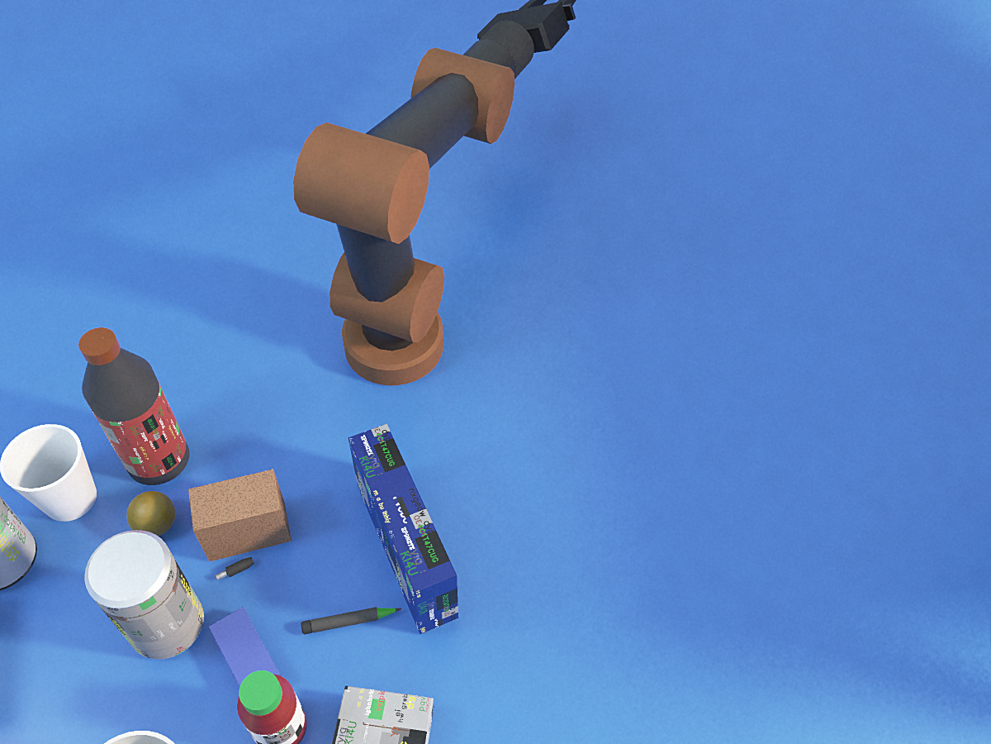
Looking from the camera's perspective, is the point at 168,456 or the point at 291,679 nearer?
the point at 291,679

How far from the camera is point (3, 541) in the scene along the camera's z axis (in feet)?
2.702

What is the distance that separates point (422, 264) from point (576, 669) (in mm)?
402

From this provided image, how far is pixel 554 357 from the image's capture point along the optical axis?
1031 millimetres

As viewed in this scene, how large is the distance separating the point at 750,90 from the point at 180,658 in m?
1.004

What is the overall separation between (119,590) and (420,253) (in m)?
0.528

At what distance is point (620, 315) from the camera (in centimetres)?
106.7

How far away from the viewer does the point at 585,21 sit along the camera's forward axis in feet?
4.568

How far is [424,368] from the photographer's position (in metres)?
0.998

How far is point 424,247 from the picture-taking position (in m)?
1.123

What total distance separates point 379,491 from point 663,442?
0.308 metres

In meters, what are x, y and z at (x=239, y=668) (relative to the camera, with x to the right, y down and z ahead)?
(-0.216, 0.250, 0.807)

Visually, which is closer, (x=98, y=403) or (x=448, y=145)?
(x=98, y=403)

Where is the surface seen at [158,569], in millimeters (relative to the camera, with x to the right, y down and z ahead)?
(-264, 155, 749)

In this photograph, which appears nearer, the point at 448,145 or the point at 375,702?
the point at 375,702

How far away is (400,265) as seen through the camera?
2.908ft

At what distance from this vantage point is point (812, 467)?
3.133ft

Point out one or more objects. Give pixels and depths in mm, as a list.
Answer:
- plug (235,568): 871 mm
- bottle (132,409): 833 mm
